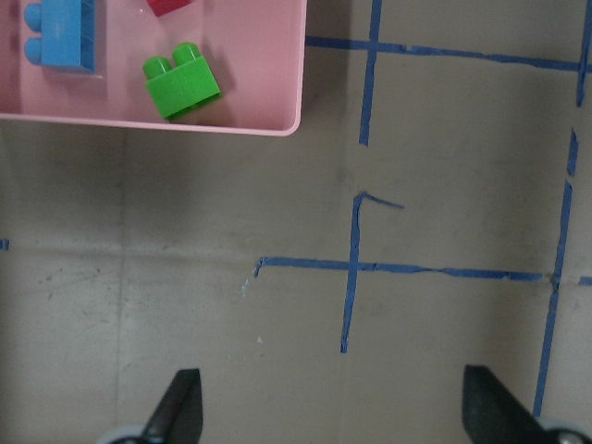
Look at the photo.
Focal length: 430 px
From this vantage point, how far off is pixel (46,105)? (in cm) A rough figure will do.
44
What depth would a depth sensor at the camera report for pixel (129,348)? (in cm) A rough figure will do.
48
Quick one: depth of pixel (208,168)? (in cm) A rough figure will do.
46
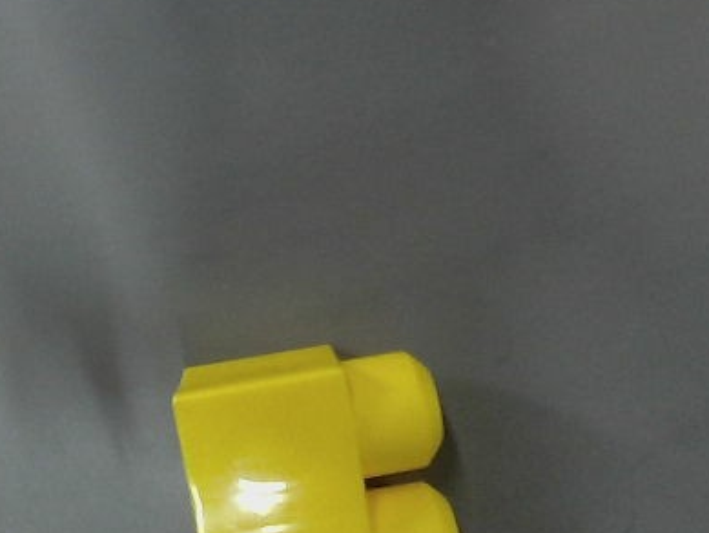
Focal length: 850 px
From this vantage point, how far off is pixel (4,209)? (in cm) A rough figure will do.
18
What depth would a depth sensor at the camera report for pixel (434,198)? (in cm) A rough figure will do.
19
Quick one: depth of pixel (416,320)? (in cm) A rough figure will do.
20
